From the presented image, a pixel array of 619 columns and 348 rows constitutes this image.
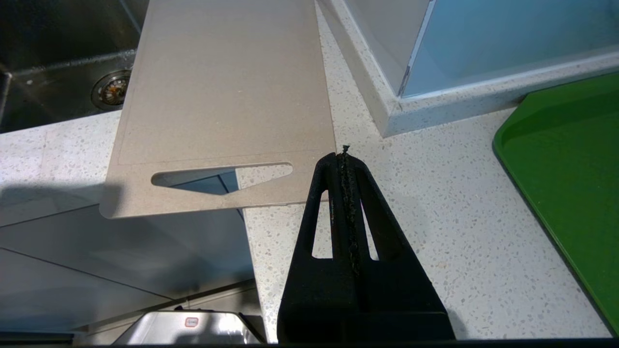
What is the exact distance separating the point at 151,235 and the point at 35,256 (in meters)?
0.159

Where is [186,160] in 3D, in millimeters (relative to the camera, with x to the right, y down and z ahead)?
(-136, -16, 341)

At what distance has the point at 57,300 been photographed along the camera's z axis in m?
0.693

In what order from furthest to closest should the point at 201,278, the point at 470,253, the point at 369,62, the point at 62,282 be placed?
the point at 201,278, the point at 62,282, the point at 369,62, the point at 470,253

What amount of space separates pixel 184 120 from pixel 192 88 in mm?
48

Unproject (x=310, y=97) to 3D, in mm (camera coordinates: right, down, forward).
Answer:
(0, -95, 379)

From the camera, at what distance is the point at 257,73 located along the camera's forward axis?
39.7 centimetres

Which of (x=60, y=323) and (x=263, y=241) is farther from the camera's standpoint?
(x=60, y=323)

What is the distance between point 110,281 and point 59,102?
405mm

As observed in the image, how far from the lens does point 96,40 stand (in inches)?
26.97

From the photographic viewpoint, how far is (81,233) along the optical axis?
435 millimetres

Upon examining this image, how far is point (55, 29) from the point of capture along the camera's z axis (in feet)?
2.123

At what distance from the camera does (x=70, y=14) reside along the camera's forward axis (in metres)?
0.631

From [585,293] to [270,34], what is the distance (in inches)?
17.81

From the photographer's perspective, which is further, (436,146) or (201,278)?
(201,278)

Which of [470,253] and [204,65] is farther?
[204,65]

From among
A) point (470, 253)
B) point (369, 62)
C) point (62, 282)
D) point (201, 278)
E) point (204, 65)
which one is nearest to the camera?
point (470, 253)

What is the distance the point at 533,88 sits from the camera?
35.1 cm

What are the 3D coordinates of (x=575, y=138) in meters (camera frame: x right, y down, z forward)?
(0.309, -0.043, 0.359)

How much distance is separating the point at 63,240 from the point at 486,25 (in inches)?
22.79

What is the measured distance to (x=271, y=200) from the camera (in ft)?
1.050

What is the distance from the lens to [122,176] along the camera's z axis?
0.333 metres

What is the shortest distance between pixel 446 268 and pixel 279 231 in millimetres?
161
